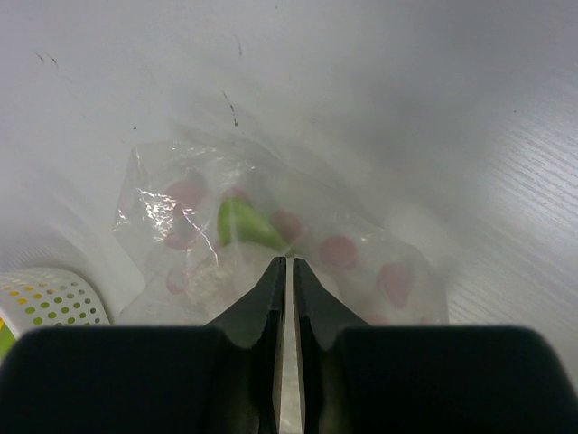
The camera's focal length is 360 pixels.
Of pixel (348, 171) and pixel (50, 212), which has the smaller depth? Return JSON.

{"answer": "pixel (348, 171)"}

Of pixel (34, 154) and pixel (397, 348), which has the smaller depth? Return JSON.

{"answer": "pixel (397, 348)"}

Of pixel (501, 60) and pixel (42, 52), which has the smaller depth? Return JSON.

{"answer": "pixel (501, 60)"}

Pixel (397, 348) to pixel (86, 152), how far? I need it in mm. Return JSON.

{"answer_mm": 345}

